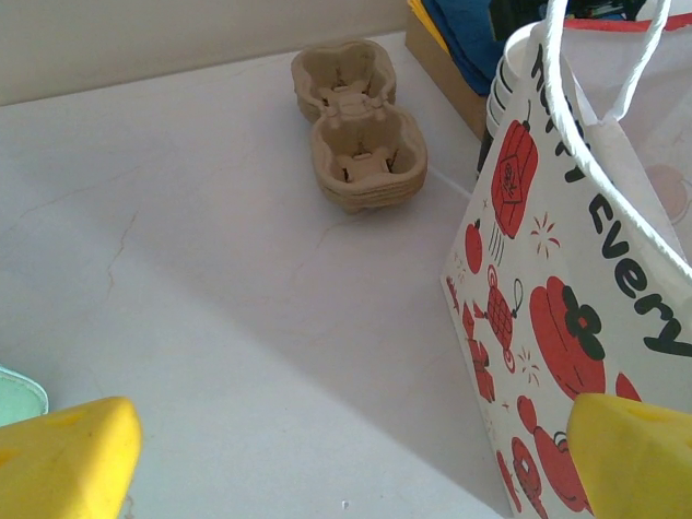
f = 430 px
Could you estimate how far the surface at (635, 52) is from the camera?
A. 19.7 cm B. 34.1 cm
A.
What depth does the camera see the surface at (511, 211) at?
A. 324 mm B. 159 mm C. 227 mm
C.
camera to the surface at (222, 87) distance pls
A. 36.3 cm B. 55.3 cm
B.
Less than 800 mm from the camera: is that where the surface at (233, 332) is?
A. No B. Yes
B.
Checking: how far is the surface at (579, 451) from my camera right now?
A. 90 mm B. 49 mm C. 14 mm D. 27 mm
A.
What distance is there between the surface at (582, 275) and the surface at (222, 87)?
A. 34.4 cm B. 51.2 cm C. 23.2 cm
B.
